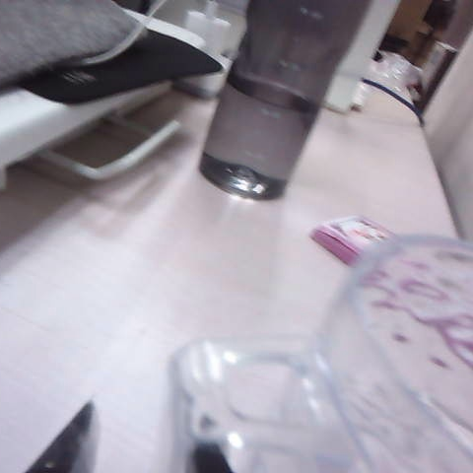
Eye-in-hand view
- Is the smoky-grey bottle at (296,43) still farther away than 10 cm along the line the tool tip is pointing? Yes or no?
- yes
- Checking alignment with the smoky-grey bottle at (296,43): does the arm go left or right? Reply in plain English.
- Measured against the claw, the smoky-grey bottle at (296,43) lies right.
